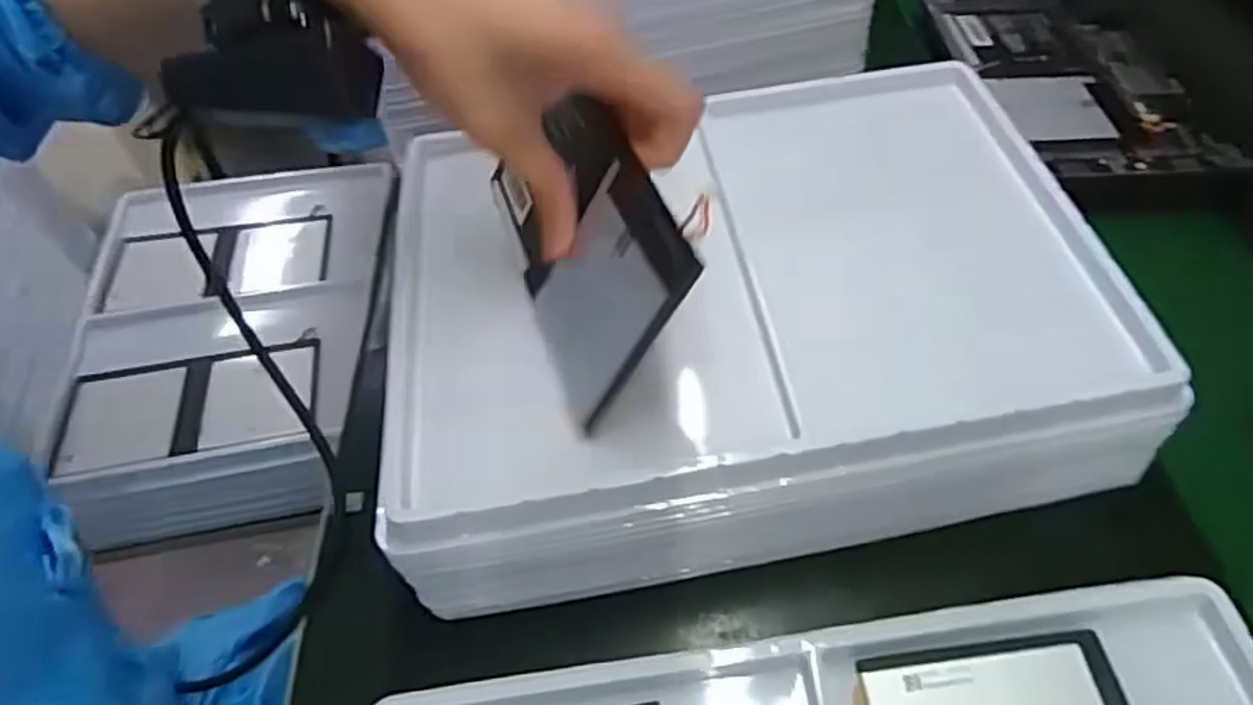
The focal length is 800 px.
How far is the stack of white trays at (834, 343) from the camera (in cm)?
39.9
